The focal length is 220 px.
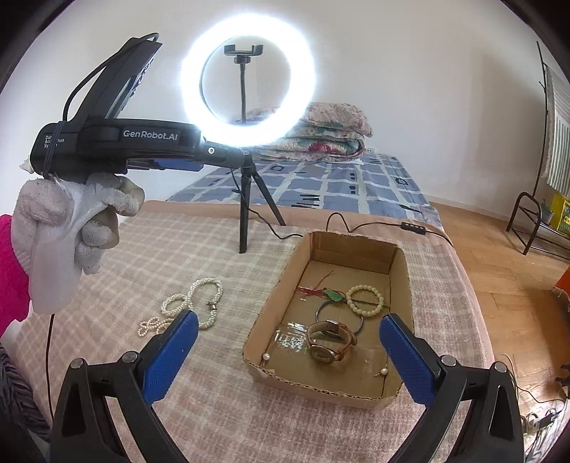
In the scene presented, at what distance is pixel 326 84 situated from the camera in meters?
1.182

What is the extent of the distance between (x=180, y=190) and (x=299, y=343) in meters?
0.862

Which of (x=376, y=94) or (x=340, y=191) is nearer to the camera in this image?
(x=340, y=191)

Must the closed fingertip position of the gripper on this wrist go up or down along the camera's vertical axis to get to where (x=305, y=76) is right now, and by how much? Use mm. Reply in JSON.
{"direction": "up", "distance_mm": 303}

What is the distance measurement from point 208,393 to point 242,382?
0.149 feet

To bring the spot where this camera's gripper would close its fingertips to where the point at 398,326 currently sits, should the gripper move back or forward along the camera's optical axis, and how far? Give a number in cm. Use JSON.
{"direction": "back", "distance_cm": 4.0}

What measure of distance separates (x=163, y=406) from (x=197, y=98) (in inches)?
20.21

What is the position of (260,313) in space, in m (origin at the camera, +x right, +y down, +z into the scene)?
(-0.029, 0.074, 0.239)

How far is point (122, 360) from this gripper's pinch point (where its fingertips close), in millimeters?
96

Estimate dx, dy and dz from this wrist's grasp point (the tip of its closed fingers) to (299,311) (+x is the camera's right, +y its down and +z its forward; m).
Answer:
(0.018, 0.057, 0.184)

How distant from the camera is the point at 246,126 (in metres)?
0.353

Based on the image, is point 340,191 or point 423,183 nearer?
point 340,191

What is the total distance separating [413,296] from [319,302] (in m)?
0.164

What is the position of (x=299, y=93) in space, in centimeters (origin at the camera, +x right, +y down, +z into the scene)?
(2.0, -24.5, 28.6)

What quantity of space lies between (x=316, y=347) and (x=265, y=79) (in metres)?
1.685

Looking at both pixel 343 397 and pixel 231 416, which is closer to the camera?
pixel 343 397

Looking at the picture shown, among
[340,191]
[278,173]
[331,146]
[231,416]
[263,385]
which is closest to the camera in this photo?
[231,416]

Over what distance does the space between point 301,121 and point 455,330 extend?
105.0 cm

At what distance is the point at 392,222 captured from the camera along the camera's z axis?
51.8 centimetres

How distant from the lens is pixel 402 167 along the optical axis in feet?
3.497

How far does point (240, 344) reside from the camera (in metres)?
0.271

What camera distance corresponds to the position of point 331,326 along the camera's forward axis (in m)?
0.270

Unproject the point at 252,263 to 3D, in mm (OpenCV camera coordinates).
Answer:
(-64, 30, 409)

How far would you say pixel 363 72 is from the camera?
1055 millimetres

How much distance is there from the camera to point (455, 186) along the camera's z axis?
1.280 meters

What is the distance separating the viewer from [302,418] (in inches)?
7.43

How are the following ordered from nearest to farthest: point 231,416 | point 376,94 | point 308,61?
point 231,416, point 308,61, point 376,94
